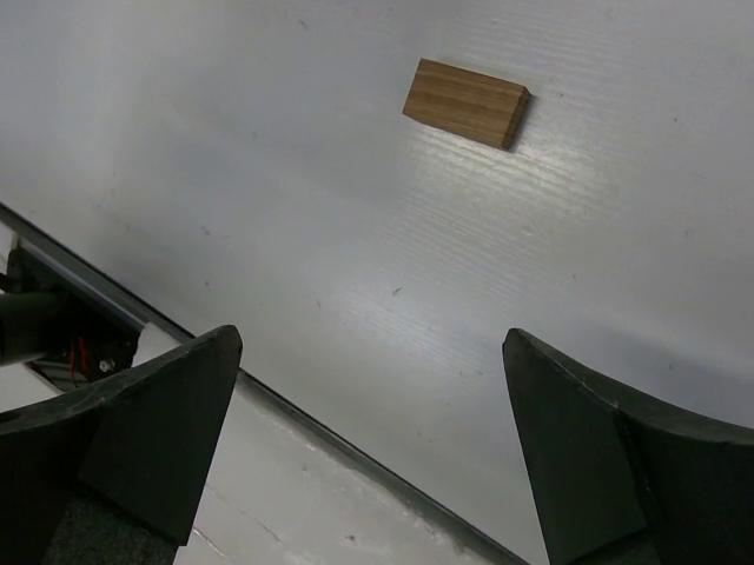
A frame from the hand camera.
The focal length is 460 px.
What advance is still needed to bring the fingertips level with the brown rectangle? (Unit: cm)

approx. 13.5 centimeters

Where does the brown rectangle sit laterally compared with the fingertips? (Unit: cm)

right 5.0 centimeters

